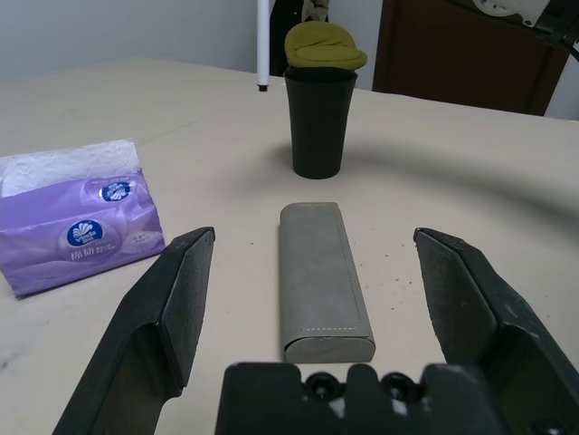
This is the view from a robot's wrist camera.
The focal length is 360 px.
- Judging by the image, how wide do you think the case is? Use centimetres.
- Looks like 5.8cm.
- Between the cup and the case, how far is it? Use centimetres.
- Approximately 19.8cm.
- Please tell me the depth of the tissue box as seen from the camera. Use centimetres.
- Looks like 26.9cm.
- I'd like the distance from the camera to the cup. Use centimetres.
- Around 38.9cm.
